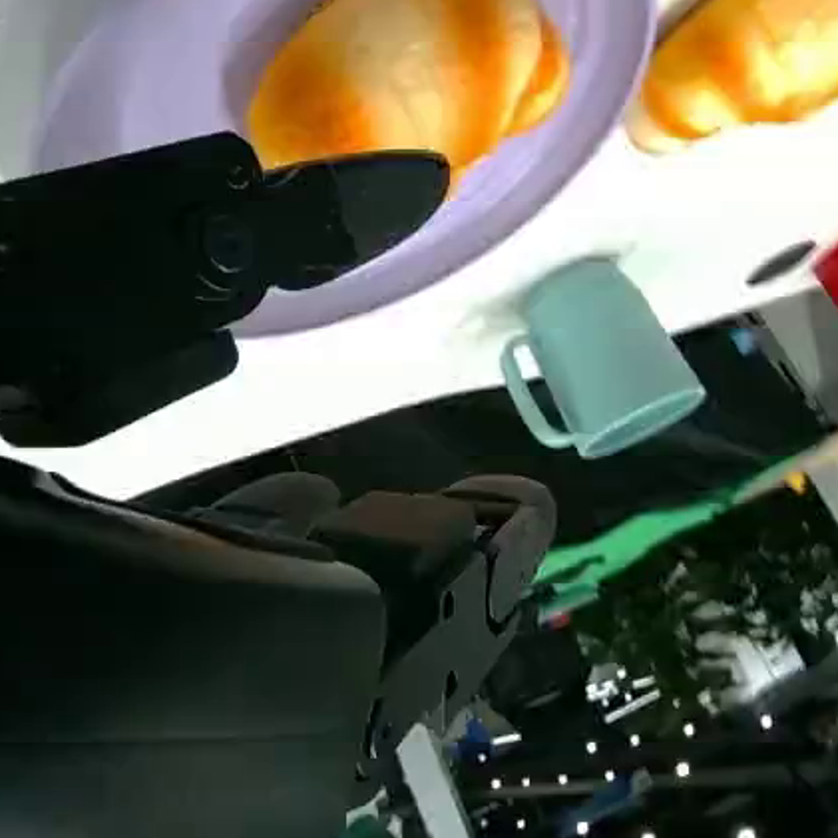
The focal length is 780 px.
### width of the mug @ [616, 373]? No need to be exact. Answer in a sentence.
The real width of the mug @ [616, 373] is roughly 9 centimeters.

### Depth to the mug @ [616, 373], please. No need to be exact. Answer in a sentence.
From the lens, the mug @ [616, 373] is about 43 centimeters away.

### Tell me the distance from the viewpoint to the plate @ [188, 32]. No need to be exact. Answer in a sentence.
From where the picture was taken, the plate @ [188, 32] is about 20 centimeters away.

